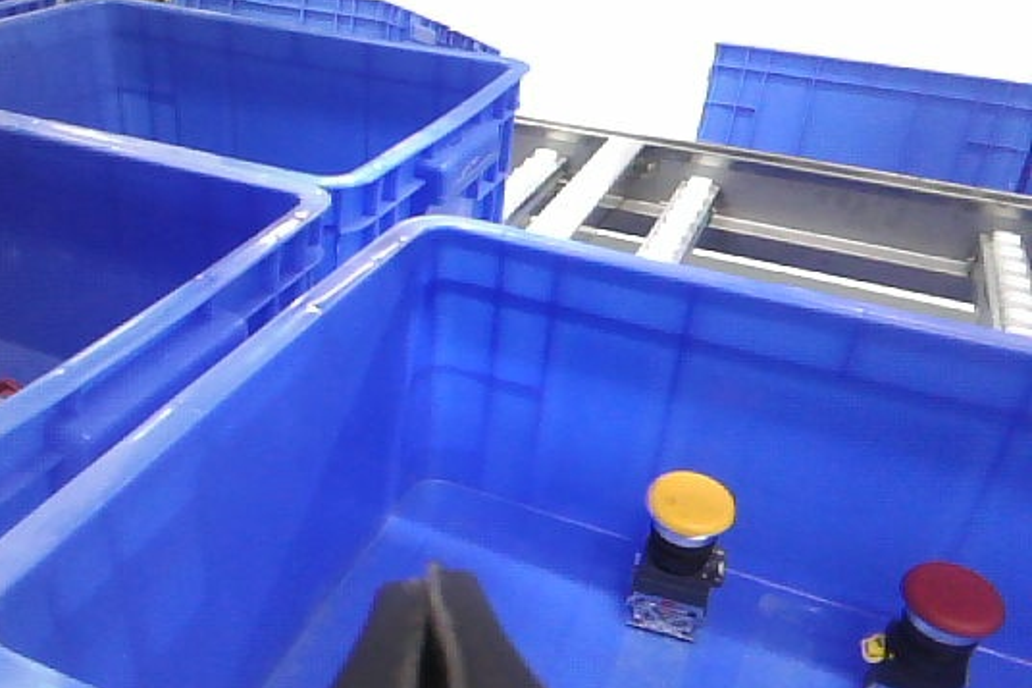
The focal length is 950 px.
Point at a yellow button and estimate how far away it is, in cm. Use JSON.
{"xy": [692, 505], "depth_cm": 42.2}
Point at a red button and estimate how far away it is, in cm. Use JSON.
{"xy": [948, 594], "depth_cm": 38.8}
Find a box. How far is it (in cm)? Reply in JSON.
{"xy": [474, 401], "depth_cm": 51.3}
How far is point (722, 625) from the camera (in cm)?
46.8
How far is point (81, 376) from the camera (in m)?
0.345
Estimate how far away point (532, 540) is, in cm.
51.2
